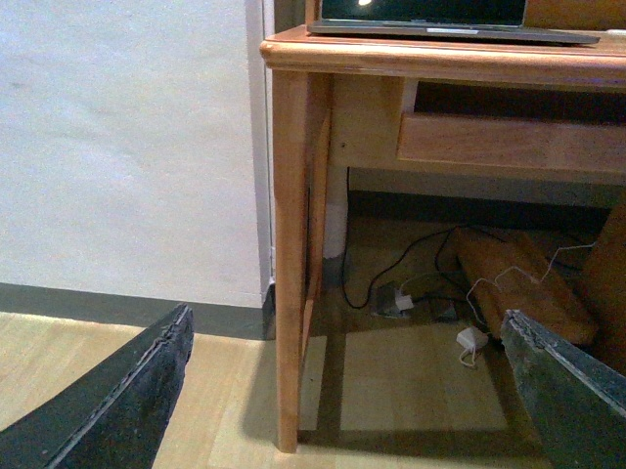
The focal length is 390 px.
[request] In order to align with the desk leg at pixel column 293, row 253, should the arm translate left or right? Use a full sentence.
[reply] Relative to my fingers, the desk leg at pixel column 293, row 253 is on my left.
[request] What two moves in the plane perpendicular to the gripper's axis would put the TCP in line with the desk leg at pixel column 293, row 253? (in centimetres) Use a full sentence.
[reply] The sideways and vertical offset from the gripper's axis to the desk leg at pixel column 293, row 253 is 3.2 centimetres to the left and 20.3 centimetres down.
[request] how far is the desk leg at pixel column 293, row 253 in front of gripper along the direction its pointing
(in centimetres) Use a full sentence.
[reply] Counting only the direction the gripper points, the desk leg at pixel column 293, row 253 is ahead of the jaw tips by 36.0 centimetres.
